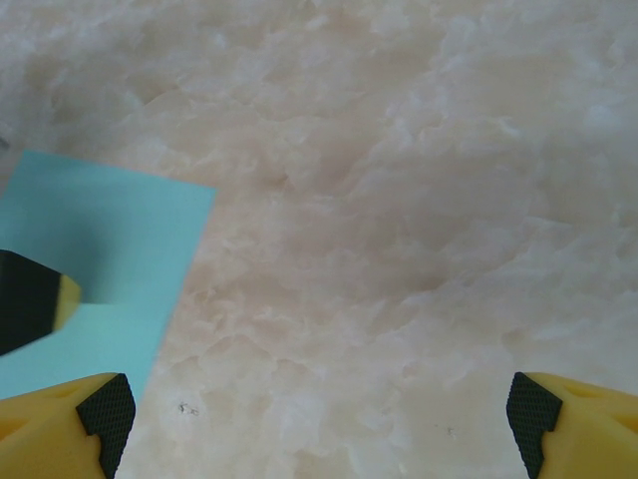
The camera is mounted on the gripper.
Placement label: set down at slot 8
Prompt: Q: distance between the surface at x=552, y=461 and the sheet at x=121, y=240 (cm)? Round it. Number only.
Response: 28

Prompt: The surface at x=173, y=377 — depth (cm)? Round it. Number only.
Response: 24

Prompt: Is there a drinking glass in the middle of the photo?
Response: No, the middle of the photo shows only the bare marbled surface.

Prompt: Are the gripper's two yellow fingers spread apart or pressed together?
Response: Spread apart

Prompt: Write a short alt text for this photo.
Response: A robot gripper's view of a beige marbled surface with a light blue sheet and a dark block-like object at the left.

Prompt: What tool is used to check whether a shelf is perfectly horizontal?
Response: A spirit level

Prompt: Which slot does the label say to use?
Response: Slot 8

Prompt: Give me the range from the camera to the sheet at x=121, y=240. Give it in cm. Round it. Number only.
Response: 28

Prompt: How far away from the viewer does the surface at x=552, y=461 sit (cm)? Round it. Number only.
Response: 8

